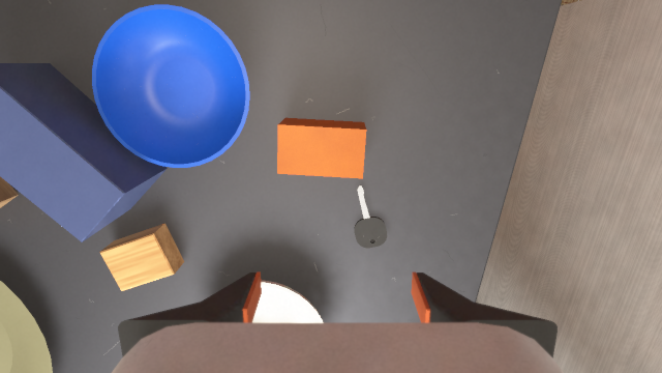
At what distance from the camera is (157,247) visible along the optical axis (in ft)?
1.136

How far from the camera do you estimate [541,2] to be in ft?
1.003

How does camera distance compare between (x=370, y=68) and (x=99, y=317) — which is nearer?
(x=370, y=68)

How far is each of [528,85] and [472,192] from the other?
0.307ft

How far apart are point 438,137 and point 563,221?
45.7 cm

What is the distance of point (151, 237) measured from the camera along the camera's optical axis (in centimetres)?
34.4

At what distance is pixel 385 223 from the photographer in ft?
1.179

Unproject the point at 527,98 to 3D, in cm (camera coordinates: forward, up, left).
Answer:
(32.6, 6.8, -15.4)

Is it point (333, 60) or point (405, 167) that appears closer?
point (333, 60)

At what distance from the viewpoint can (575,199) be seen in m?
0.651

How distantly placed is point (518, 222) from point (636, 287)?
1.081 feet

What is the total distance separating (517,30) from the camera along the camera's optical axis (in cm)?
31.2

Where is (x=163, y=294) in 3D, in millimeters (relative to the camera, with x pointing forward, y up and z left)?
(387, -101, 156)

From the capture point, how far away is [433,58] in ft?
1.048

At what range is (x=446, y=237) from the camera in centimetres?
36.1

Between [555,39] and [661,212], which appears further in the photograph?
[555,39]

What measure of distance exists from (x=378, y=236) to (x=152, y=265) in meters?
0.193

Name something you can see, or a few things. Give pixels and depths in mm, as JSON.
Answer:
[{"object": "block", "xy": [321, 147], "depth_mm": 303}, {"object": "bowl", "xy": [171, 86], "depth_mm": 328}, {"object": "key", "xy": [369, 226], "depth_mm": 358}]
